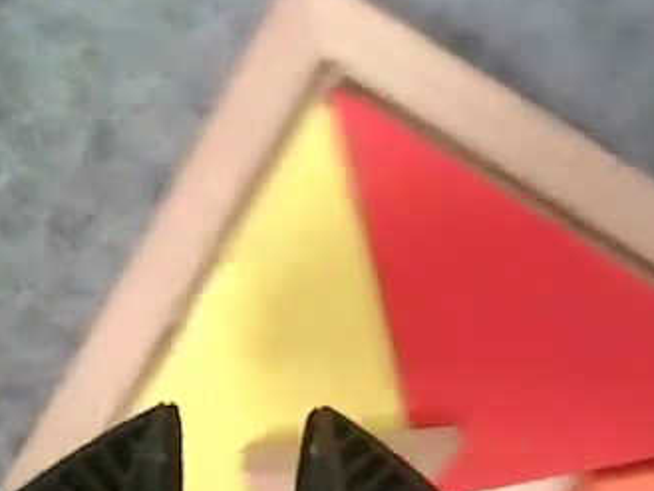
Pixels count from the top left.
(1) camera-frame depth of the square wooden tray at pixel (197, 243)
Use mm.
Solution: 150 mm
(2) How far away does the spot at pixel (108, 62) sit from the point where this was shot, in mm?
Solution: 148 mm
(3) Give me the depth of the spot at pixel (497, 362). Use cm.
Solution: 14.9 cm
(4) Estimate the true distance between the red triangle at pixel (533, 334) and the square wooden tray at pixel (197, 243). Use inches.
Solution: 2.3 in
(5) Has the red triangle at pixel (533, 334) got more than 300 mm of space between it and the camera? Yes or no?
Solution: no
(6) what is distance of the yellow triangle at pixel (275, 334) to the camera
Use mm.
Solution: 150 mm
